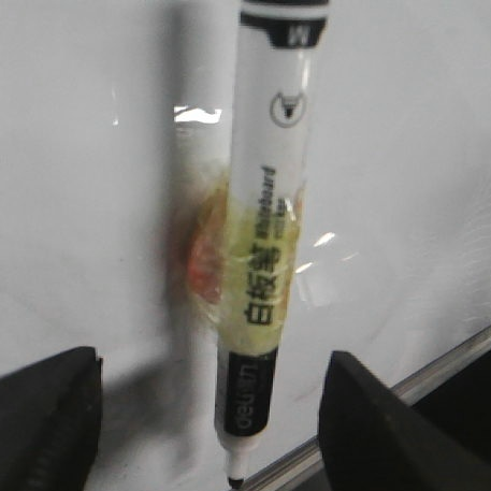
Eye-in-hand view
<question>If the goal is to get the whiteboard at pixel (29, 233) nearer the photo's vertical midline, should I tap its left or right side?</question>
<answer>left</answer>
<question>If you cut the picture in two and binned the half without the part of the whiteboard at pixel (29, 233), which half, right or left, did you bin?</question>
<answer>right</answer>
